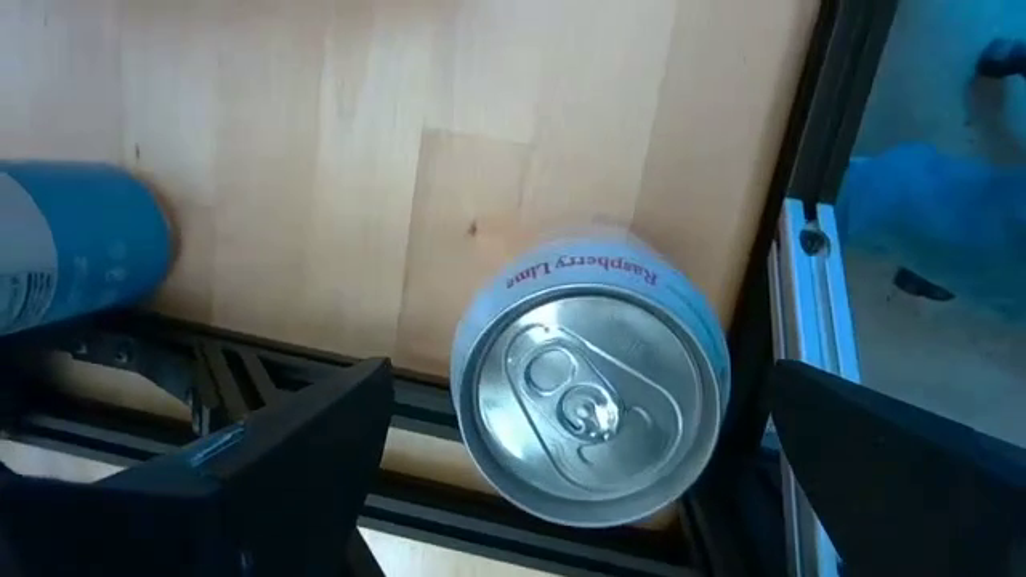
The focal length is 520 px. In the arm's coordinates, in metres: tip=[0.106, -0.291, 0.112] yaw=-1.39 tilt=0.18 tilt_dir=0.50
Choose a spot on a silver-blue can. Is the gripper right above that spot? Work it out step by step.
Silver-blue can: at (589, 367)
Where the gripper would land: (565, 379)
Offset right in the picture ~ 0.006 m
Offset up in the picture ~ 0.003 m
Picture right, in the arm's axes = (cos(yaw), sin(yaw)) = (cos(-1.39), sin(-1.39)) = (0.180, -0.984)
Picture up, in the arm's axes = (-sin(yaw), cos(yaw)) = (0.984, 0.180)
Move = offset right * picture right + offset up * picture up = 0.006 * (0.180, -0.984) + 0.003 * (0.984, 0.180) = (0.004, -0.005) m
Goal = tip + move = (0.106, -0.291) + (0.004, -0.005) = (0.110, -0.296) m
Distance to move = sqrt(0.004**2 + (-0.005)**2) = 0.006 m
Lined up (within 0.02 m)? 0.006 < 0.02, so yes
